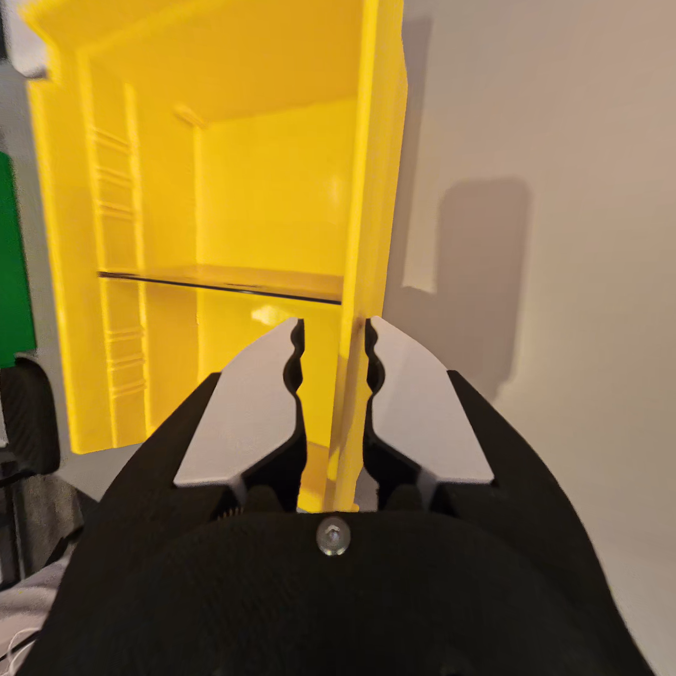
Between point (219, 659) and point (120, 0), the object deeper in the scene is point (120, 0).
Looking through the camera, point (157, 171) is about 22 cm away.
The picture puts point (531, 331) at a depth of 17 cm.
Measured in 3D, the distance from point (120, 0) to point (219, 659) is 26 cm.
